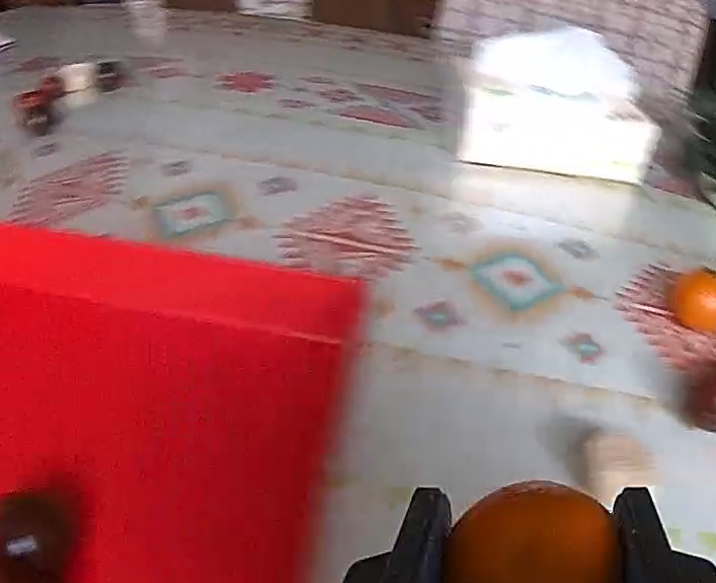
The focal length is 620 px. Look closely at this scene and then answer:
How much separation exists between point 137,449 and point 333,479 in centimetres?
7.6

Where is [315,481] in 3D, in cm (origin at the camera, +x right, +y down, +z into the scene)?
(-1.7, 6.6, 21.4)

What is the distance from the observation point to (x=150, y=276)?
0.874ft

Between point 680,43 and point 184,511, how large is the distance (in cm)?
95.8

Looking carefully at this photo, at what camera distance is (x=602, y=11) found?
0.828 metres

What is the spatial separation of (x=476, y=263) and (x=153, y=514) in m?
0.212

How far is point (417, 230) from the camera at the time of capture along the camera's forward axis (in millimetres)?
353

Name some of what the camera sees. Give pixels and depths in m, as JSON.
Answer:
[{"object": "dark fruit", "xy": [19, 553], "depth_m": 0.159}, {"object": "red tray", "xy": [151, 390], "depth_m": 0.241}]

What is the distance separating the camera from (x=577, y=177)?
43.2cm

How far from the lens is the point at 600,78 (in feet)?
1.390

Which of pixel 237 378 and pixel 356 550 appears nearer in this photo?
pixel 356 550

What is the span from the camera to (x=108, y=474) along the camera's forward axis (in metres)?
0.209

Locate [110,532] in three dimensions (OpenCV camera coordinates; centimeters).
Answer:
(-8.9, 7.7, 19.1)

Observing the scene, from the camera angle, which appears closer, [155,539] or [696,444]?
[155,539]

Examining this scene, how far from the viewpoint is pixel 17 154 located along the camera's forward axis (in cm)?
39.9

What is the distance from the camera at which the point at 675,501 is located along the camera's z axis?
0.698ft

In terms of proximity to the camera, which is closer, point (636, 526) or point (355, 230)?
point (636, 526)

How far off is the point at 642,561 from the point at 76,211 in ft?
1.150
